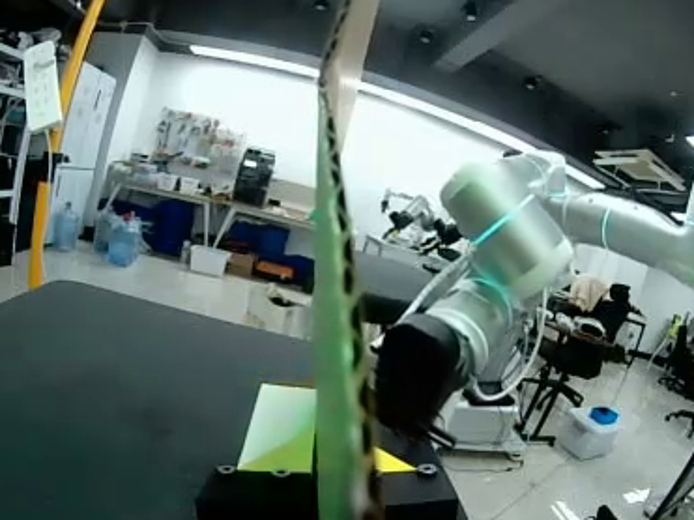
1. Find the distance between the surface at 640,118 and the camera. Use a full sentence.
The z-distance from the camera to the surface at 640,118 is 377 cm.
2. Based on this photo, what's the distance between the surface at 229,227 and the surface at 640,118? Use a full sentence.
The Euclidean distance from the surface at 229,227 to the surface at 640,118 measures 528 cm.
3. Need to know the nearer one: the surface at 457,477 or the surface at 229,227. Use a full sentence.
Of the surface at 457,477 and the surface at 229,227, the shallower in depth is the surface at 457,477.
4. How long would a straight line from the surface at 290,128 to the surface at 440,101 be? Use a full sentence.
The direct distance between the surface at 290,128 and the surface at 440,101 works out to 185 cm.
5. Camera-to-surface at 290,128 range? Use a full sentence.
The camera sees the surface at 290,128 at a depth of 464 cm.
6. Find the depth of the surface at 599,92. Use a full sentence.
The range from the camera to the surface at 599,92 is 373 cm.
